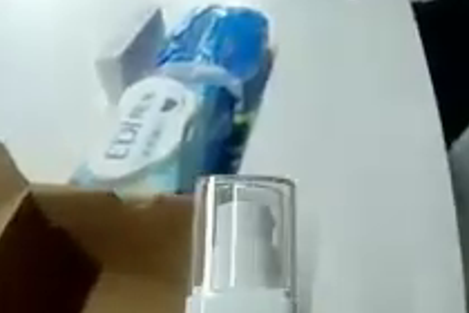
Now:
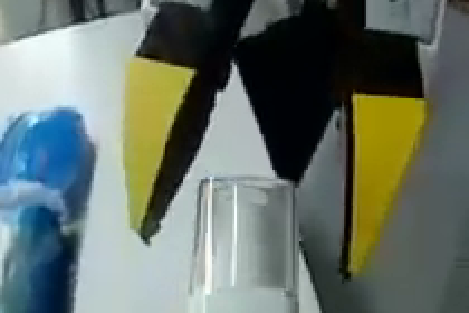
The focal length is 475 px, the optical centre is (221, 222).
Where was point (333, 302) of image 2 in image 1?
out of view
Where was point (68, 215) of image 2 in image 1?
[242, 105]
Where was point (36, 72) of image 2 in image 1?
out of view
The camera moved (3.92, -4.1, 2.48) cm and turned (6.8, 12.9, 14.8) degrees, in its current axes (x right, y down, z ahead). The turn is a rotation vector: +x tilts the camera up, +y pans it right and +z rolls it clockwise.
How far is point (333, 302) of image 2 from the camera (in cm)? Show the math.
Same point in image 1: out of view, so can't triangulate
Estimated depth: about 36.0 cm
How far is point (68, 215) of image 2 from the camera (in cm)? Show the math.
Same point in image 1: (242, 105)
Lens distortion: too large to triangulate
Estimated depth: about 41.9 cm
